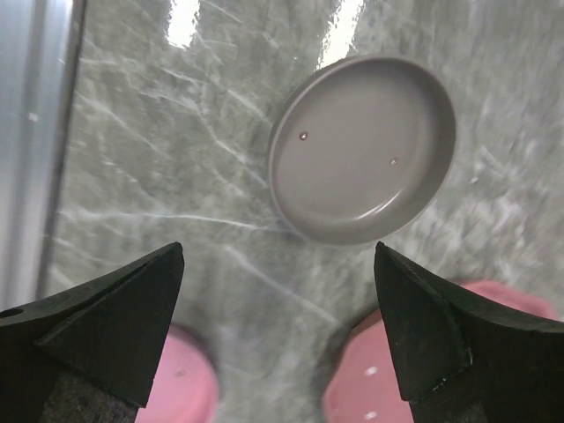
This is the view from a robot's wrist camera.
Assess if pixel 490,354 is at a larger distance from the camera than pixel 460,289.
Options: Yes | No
No

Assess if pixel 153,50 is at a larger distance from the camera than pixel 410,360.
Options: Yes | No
Yes

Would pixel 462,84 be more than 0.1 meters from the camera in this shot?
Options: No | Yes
Yes

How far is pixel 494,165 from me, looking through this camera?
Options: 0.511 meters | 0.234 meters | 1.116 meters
0.234 meters

